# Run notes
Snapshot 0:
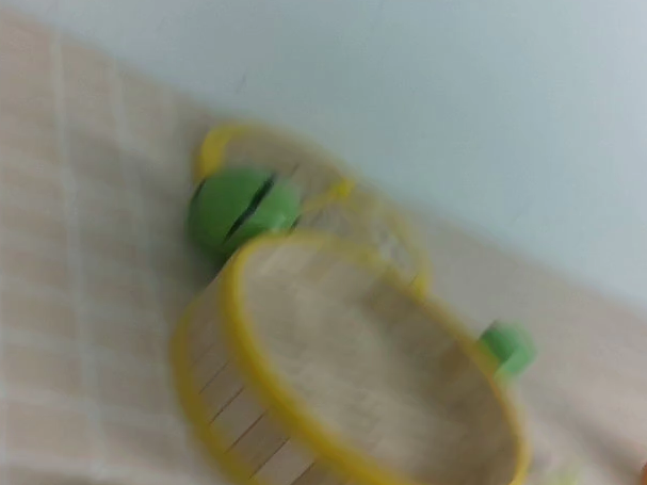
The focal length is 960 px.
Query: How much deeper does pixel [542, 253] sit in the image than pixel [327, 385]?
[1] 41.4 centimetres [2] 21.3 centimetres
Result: 1
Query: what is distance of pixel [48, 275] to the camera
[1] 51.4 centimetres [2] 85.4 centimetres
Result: 1
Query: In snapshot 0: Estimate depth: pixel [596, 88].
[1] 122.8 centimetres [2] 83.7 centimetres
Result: 2
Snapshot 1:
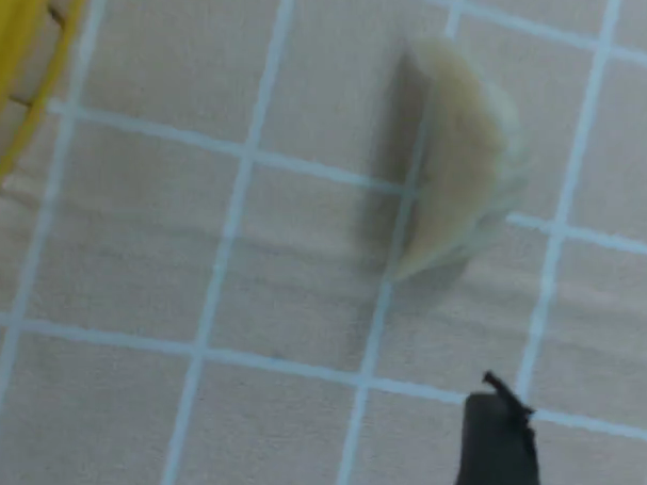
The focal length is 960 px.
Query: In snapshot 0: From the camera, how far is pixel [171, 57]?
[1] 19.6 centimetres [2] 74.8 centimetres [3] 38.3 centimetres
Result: 2
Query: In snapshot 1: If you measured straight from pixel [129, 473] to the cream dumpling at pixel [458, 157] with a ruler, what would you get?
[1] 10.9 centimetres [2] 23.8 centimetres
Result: 1
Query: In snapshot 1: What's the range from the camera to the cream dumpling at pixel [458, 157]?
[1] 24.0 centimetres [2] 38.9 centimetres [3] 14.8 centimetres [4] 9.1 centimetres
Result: 1
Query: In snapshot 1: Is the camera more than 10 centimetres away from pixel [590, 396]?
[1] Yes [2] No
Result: 1
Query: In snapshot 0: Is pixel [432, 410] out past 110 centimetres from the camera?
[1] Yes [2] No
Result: 2
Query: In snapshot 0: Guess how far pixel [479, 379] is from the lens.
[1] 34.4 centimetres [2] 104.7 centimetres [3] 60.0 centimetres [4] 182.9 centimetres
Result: 3
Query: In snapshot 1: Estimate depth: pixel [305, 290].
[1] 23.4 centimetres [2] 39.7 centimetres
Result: 1
